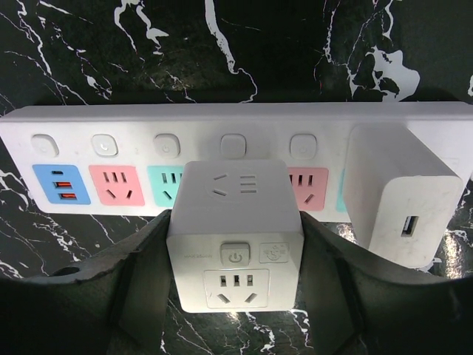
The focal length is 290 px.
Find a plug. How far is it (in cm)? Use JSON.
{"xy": [401, 192], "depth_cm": 11.8}
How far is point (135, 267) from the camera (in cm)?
8.8
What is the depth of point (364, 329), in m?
0.069
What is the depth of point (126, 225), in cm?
26.4
